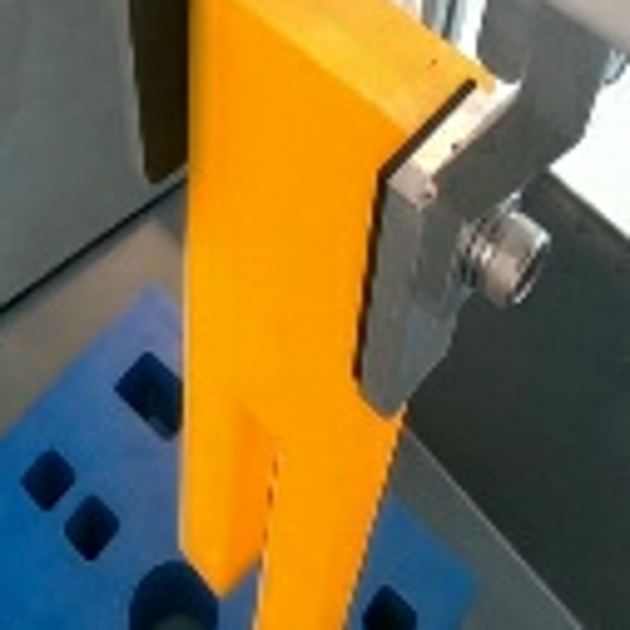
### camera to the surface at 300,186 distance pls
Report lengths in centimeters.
14 cm from the camera.

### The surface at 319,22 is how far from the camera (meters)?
About 0.13 m.

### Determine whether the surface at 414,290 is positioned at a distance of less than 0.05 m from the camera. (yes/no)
No

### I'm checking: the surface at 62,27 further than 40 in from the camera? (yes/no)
No

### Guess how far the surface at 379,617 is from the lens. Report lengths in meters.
The surface at 379,617 sits about 0.40 m away.

